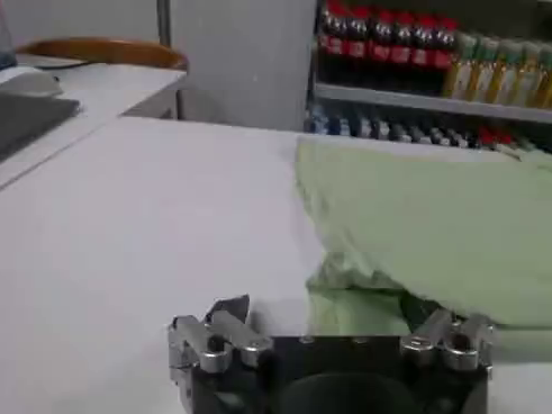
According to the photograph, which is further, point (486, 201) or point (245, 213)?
point (486, 201)

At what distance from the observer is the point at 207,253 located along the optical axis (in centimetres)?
28.0

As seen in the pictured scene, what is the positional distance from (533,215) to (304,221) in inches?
9.79

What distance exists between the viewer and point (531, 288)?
0.857ft

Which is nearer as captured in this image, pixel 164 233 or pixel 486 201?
pixel 164 233

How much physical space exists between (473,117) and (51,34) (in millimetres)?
1873

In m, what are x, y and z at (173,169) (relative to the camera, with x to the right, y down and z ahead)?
(-0.109, -0.040, 0.407)

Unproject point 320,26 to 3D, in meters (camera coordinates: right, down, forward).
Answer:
(0.151, -0.602, 1.234)

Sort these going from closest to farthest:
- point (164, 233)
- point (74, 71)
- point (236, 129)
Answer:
point (164, 233) → point (236, 129) → point (74, 71)

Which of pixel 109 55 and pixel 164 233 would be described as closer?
pixel 164 233

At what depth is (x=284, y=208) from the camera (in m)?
0.35

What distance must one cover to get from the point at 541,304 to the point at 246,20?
1.70 meters

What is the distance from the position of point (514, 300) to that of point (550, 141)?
1.41 metres

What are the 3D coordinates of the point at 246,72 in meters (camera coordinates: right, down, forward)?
(-0.134, -0.630, 1.764)

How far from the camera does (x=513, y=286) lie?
0.26 metres

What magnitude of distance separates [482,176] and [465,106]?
2.901 feet

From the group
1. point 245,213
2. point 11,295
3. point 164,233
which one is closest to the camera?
point 11,295

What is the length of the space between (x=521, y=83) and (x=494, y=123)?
0.786 feet

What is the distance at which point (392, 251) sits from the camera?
0.967ft

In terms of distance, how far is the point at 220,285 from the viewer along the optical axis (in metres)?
0.25

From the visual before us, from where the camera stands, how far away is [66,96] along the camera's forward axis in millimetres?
633

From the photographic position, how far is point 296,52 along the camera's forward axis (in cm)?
169.3

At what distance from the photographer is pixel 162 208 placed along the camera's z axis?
0.33 metres
